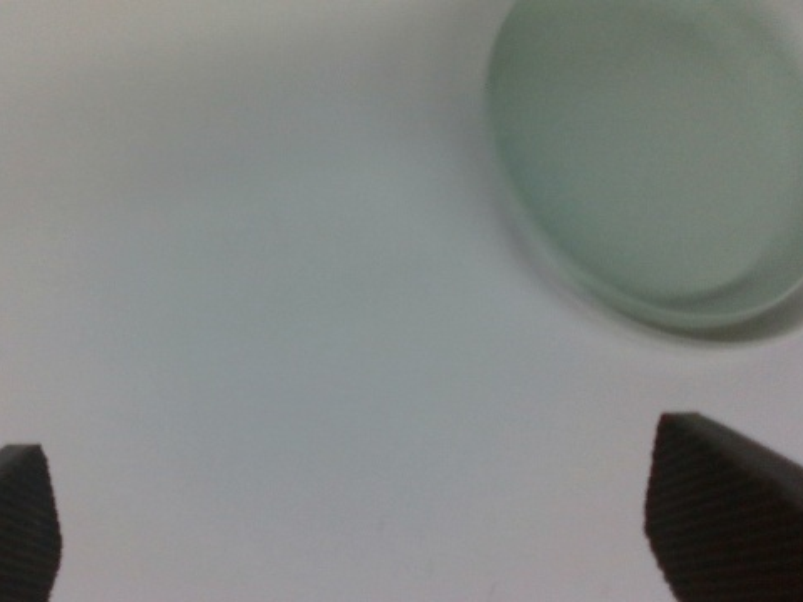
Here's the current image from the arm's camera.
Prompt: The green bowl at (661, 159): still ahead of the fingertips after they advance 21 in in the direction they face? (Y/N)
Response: N

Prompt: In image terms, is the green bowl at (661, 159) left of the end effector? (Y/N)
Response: N

